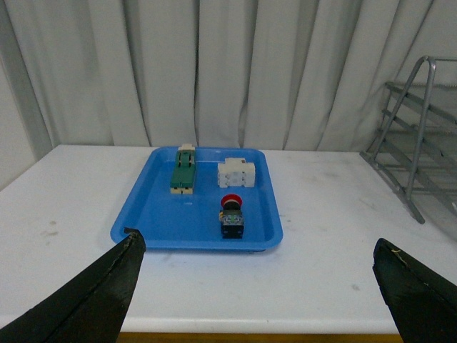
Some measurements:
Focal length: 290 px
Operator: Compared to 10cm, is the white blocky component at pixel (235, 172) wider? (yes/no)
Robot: no
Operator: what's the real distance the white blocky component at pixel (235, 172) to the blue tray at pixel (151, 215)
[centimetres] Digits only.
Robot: 18.1
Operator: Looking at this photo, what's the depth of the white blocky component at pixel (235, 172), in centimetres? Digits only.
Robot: 56.5
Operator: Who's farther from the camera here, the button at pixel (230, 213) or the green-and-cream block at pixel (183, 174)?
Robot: green-and-cream block
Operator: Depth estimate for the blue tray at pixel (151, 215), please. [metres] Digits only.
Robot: 0.500
